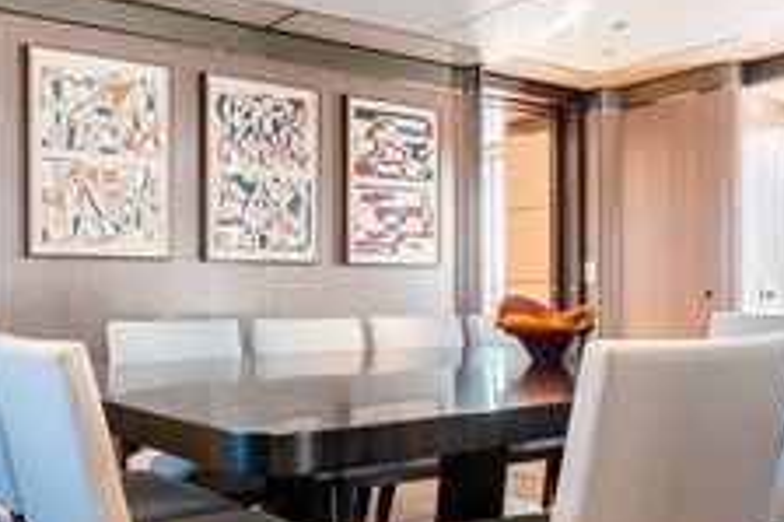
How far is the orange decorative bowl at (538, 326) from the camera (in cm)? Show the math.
Edges: (494, 319), (592, 330)
Real span ≈ 29.3 cm
Apparent span = sqrt((592 - 494)^2 + (330 - 319)^2) = 99 px
Focal length ≈ 900 px
Depth = focal length * real span / apparent span = 900 * 29.3 / 99 = 266.4 cm
